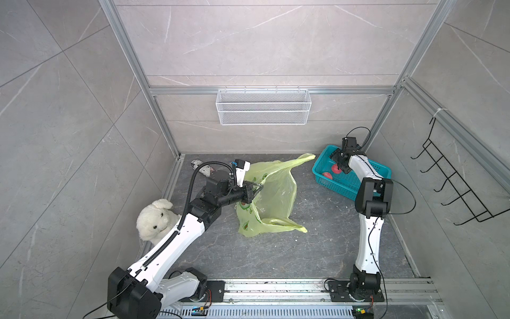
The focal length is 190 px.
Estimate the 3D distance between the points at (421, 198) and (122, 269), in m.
1.07
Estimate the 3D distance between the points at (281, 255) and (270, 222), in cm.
21.8
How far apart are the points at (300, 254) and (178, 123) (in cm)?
93.1
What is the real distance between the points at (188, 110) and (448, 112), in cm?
111.7
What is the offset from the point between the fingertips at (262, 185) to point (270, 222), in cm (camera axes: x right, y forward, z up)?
3.1, 0.6, -13.7
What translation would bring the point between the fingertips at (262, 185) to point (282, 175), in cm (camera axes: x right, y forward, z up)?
9.0, 12.7, 3.7
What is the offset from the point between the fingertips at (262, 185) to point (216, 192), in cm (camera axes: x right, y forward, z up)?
-13.5, -16.1, -0.5
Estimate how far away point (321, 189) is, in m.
1.06
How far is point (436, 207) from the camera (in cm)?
76.2
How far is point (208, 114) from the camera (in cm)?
104.8
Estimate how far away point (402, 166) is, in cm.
94.5
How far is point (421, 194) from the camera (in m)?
0.84
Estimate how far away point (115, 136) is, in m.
0.75
